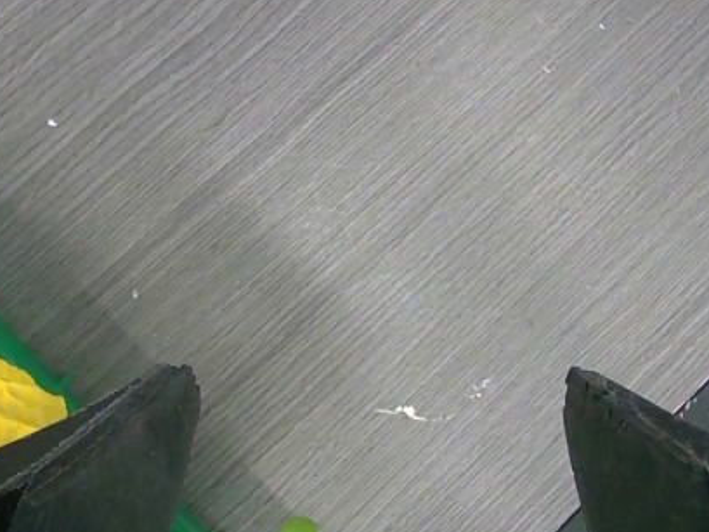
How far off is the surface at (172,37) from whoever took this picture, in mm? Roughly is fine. ~279 mm
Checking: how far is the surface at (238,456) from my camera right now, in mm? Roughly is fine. ~293 mm
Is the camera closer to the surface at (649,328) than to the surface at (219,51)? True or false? false
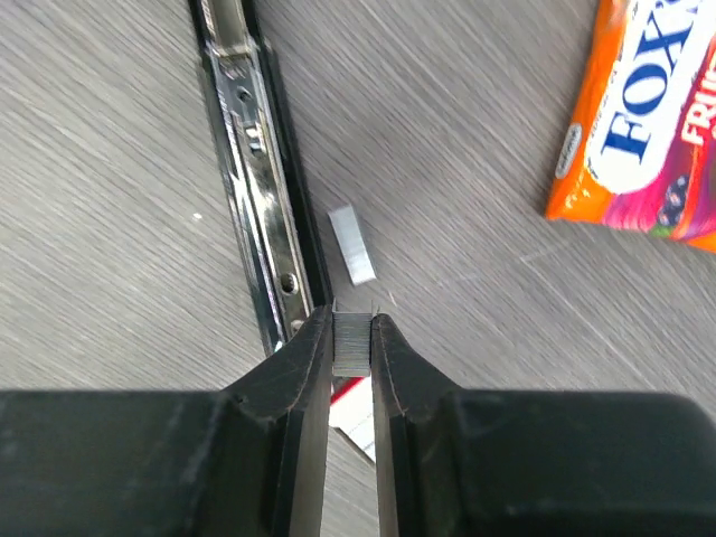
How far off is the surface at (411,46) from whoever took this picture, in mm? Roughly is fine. ~188 mm
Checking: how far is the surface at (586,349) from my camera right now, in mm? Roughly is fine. ~238 mm
